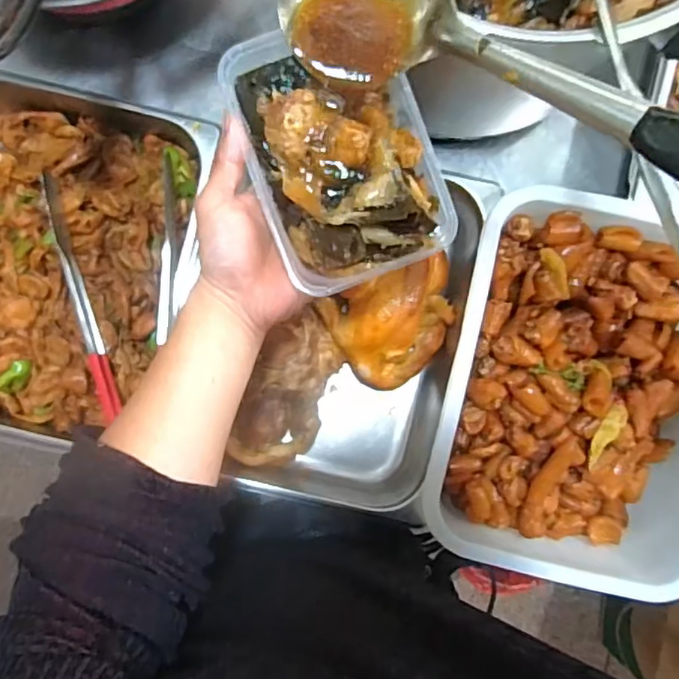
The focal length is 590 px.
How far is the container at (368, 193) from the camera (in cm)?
36.6
